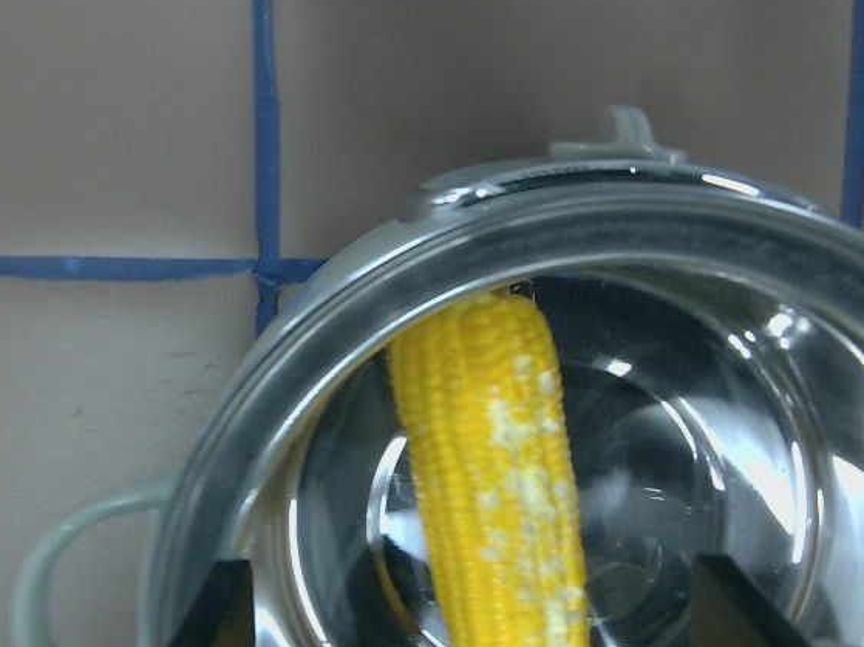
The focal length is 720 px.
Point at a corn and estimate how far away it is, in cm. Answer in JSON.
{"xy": [476, 380], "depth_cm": 20.3}
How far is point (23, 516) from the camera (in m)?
0.302
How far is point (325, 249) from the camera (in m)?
0.291
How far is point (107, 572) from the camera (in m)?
0.306
